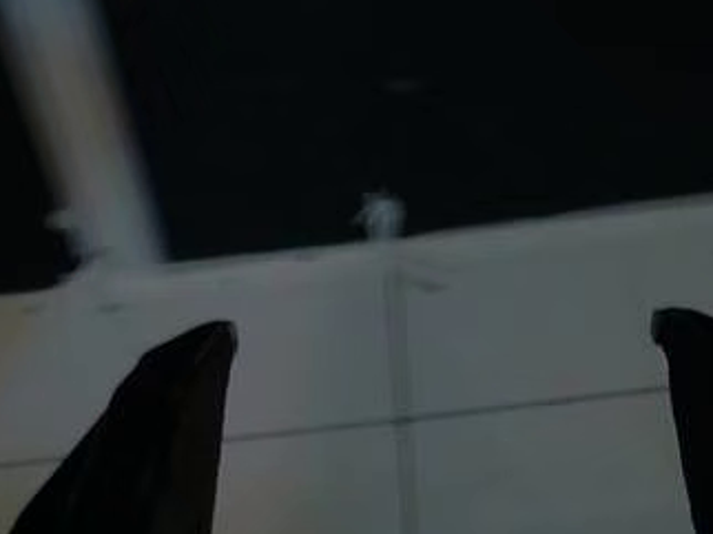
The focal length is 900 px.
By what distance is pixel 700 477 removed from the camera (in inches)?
3.87

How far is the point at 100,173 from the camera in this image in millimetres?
589

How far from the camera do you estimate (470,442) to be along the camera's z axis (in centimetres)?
79.3

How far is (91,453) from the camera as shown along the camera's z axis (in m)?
0.085

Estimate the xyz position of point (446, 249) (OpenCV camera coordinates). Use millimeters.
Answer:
(66, -13, 660)

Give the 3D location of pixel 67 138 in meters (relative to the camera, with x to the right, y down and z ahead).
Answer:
(-0.184, -0.082, 0.572)

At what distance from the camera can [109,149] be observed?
0.577 metres

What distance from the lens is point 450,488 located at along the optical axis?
813 millimetres

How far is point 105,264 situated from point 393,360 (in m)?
0.243

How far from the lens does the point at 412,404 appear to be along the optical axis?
30.37 inches

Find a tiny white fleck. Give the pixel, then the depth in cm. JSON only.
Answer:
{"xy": [379, 216], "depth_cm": 62.9}

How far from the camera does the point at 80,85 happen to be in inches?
21.62
